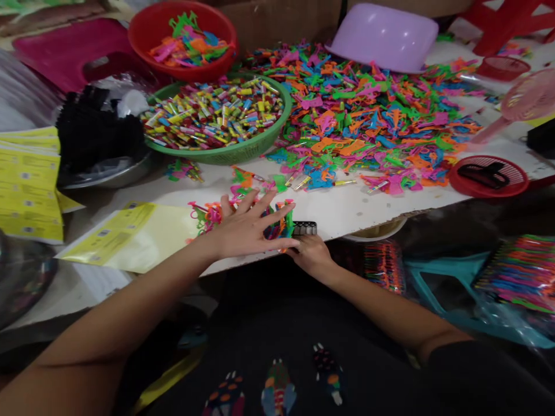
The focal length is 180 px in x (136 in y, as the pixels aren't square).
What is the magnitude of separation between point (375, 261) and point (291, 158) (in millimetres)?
555

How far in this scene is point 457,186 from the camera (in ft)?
1.272

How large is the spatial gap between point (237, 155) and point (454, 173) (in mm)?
499

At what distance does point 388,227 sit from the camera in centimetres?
61.7

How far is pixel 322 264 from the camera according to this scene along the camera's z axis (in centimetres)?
30.5

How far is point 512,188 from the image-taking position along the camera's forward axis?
36.1 centimetres

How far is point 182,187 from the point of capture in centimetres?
51.4

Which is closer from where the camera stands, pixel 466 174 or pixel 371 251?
pixel 466 174

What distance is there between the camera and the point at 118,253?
42.3 cm

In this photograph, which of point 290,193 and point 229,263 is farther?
point 290,193

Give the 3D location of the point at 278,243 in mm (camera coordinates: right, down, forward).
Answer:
(3, 65, 258)

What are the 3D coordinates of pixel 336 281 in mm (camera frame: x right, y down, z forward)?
(102, 164, 301)

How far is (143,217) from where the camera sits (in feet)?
1.597

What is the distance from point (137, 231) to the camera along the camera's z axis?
0.461m

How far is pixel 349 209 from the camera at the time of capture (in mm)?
420

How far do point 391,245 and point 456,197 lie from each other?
0.302 metres

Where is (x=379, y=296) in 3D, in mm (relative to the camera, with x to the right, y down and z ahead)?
(162, 186, 276)

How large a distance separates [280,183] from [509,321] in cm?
75.3

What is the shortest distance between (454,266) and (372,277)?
0.251m

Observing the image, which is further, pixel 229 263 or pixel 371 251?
pixel 371 251

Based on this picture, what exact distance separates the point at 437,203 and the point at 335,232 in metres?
0.255
